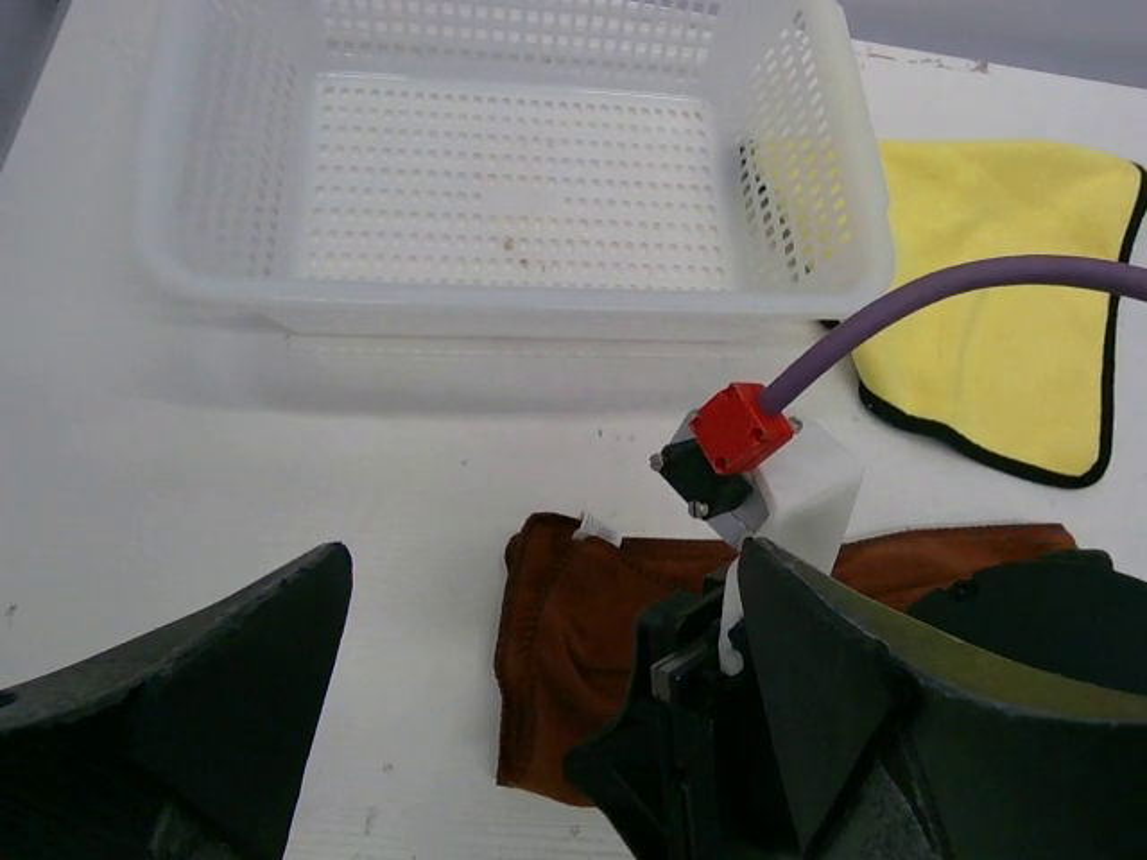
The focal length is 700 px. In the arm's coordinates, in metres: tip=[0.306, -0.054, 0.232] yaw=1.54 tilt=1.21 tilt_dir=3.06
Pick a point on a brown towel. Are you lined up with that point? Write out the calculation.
Brown towel: pixel (576, 601)
Going straight down, the gripper lands at: (511, 636)
Offset right in the image ≈ 0.031 m
Offset up in the image ≈ 0.017 m
Image right, in the arm's axes = (cos(yaw), sin(yaw)) = (cos(1.54), sin(1.54)) = (0.031, 1.000)
Image up, in the arm's axes = (-sin(yaw), cos(yaw)) = (-1.000, 0.031)
Move = offset right * image right + offset up * image up = 0.031 * (0.031, 1.000) + 0.017 * (-1.000, 0.031) = (-0.016, 0.032) m
New position = tip + move = (0.306, -0.054) + (-0.016, 0.032) = (0.290, -0.022) m
Length of the move = sqrt((-0.016)^2 + 0.032^2) = 0.036 m
Lined up (within 0.02 m)? 0.036 >= 0.02, so no
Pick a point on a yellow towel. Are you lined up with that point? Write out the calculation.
Yellow towel: pixel (1000, 375)
Going straight down, the gripper lands at: (511, 636)
Offset right in the image ≈ 0.310 m
Offset up in the image ≈ 0.166 m
Image right, in the arm's axes = (cos(yaw), sin(yaw)) = (cos(1.54), sin(1.54)) = (0.031, 1.000)
Image up, in the arm's axes = (-sin(yaw), cos(yaw)) = (-1.000, 0.031)
Move = offset right * image right + offset up * image up = 0.310 * (0.031, 1.000) + 0.166 * (-1.000, 0.031) = (-0.156, 0.315) m
New position = tip + move = (0.306, -0.054) + (-0.156, 0.315) = (0.150, 0.261) m
Length of the move = sqrt((-0.156)^2 + 0.315^2) = 0.352 m
Lined up (within 0.02 m)? 0.352 >= 0.02, so no
